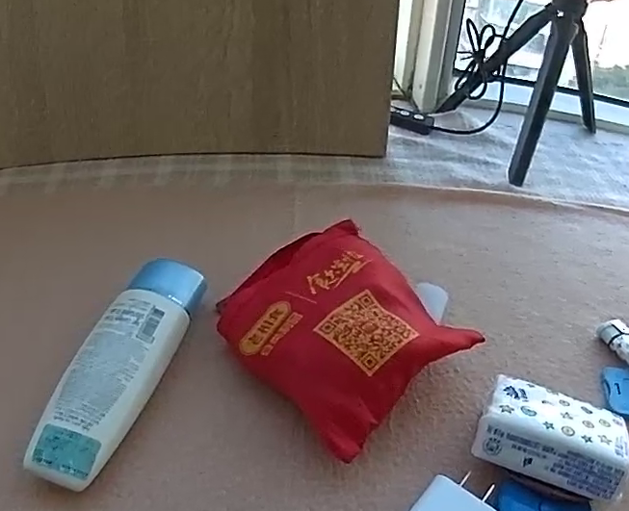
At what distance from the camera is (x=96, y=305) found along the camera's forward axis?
0.350m

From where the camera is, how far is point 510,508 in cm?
24.0

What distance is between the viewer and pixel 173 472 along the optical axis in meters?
0.261

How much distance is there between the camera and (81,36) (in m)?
0.439

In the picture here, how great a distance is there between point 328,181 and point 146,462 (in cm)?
27.5

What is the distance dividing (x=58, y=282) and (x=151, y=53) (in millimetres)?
205

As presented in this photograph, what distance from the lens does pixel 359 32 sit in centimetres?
45.3

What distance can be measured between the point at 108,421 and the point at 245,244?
17.0 cm

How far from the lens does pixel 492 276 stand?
1.273 ft

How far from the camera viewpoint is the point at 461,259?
0.400 m

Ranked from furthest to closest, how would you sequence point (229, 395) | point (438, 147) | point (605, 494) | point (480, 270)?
point (438, 147)
point (480, 270)
point (229, 395)
point (605, 494)

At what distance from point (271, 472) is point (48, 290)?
0.654ft

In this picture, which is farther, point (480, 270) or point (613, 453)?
point (480, 270)

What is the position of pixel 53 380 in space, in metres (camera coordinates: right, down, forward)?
(-0.145, 0.064, 0.302)

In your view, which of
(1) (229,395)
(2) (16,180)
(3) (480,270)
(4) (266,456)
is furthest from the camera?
(2) (16,180)

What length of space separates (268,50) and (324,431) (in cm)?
31.9

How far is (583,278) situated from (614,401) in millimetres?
116

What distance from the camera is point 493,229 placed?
431mm

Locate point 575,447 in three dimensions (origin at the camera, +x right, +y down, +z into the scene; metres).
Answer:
(0.117, 0.080, 0.236)

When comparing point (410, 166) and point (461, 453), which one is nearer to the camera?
point (461, 453)

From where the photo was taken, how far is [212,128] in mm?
488

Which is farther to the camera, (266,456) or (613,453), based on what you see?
(266,456)

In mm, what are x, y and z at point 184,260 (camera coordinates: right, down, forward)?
(-85, 2, 385)
